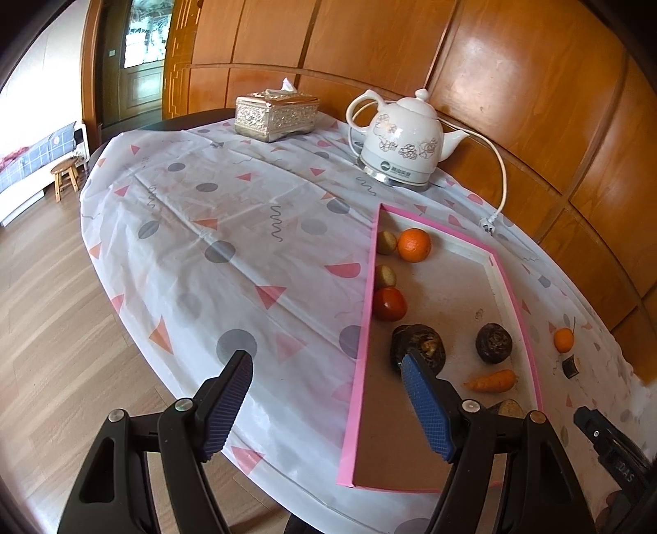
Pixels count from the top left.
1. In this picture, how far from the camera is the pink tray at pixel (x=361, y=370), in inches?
around 6.0 in
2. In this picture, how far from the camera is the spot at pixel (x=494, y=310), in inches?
around 10.2 in
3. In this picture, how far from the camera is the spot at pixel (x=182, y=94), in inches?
around 34.1 in
